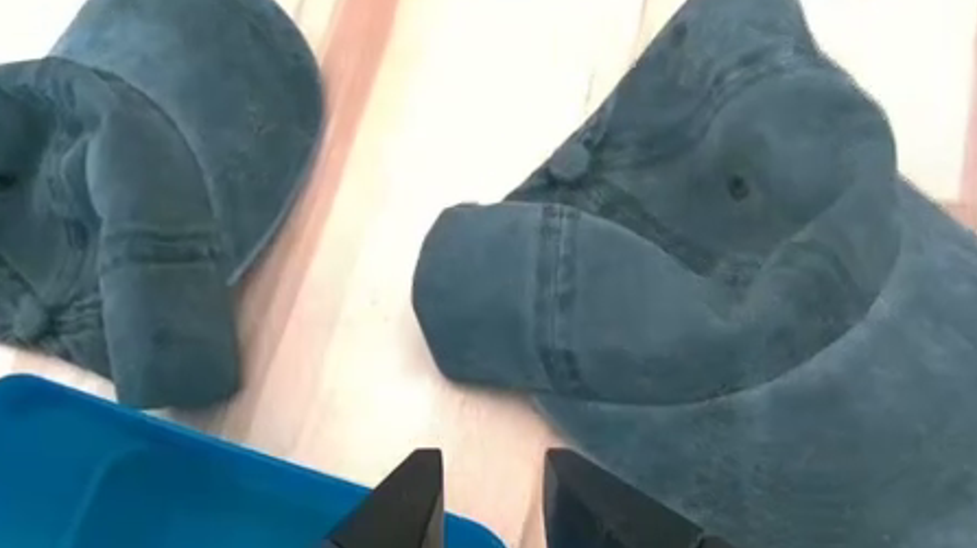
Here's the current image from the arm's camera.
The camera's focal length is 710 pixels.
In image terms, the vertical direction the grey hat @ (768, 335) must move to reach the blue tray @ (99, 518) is down.
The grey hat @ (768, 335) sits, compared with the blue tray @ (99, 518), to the right in the photo.
